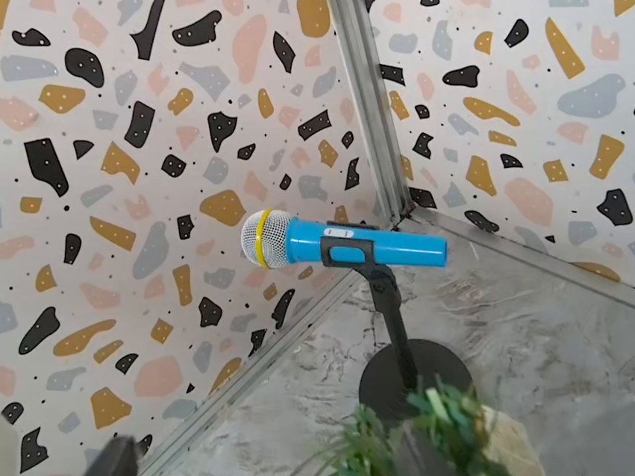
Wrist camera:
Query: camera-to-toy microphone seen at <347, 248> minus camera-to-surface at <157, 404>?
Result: -20.5 cm.
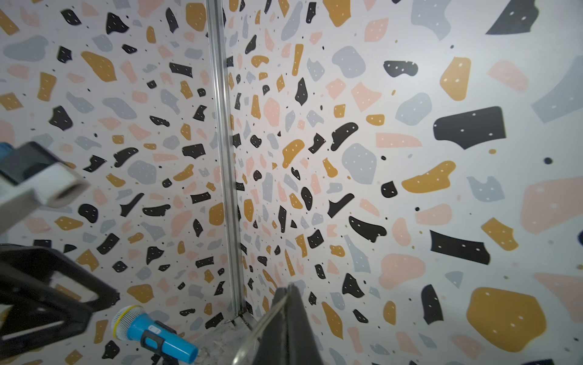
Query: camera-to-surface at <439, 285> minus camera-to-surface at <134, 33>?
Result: -21.4 cm.
